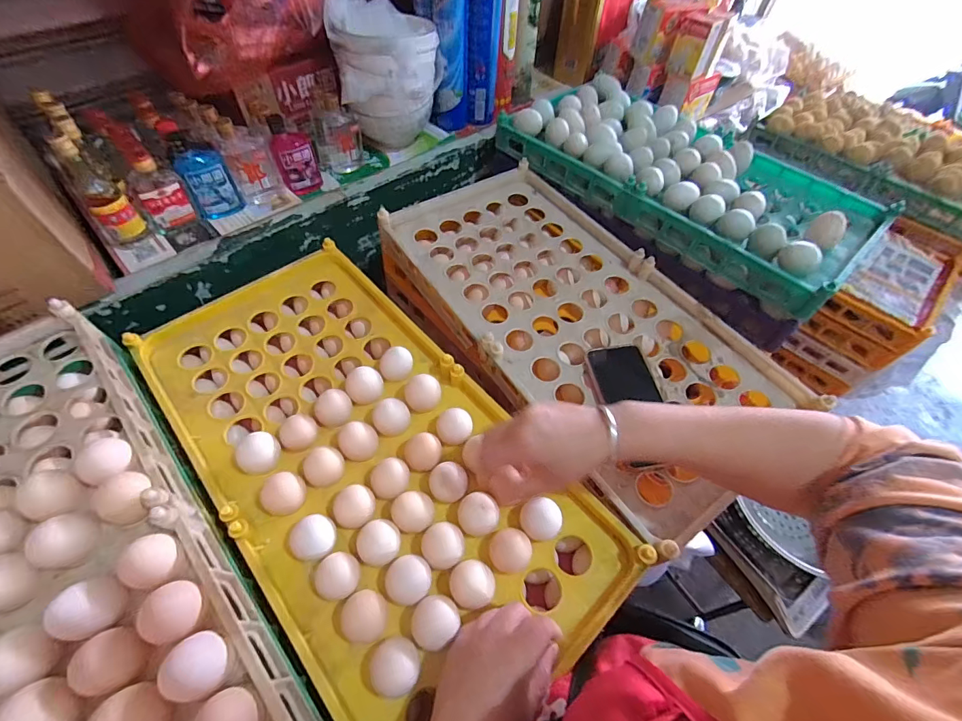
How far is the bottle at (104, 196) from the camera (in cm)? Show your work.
Endpoints: (58, 134), (135, 242)
Real size ≈ 18.6 cm
Apparent size = sqrt((135 - 58)^2 + (242 - 134)^2) = 133 px
Focal length ≈ 420 px
Depth = focal length * real size / apparent size = 420 * 18.6 / 133 = 58.7 cm
